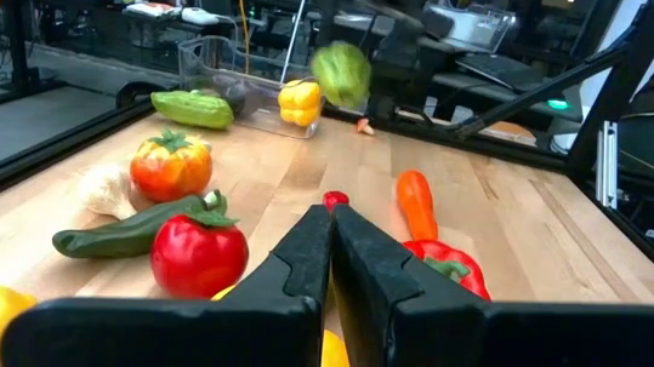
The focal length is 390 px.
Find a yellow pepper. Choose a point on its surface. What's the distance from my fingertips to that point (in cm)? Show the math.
Where the fingertips would meet: at (330, 221), depth ≈ 11.0 cm
Yellow pepper: at (300, 103), depth ≈ 62.1 cm
Ahead = object depth - fingertip depth = 62.1 - 11.0 = 51.1 cm
Right of the fingertips ≈ 0.0 cm
Down from the fingertips ≈ -9.7 cm
Total distance = sqrt(ahead^2 + right^2 + down^2) = sqrt(51.1^2 + 0.0^2 + (-9.7)^2) = 52.0 cm
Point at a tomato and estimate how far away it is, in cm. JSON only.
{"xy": [199, 254], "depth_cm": 27.9}
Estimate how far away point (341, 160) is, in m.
0.59
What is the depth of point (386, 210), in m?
0.48
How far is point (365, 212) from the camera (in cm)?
46.9
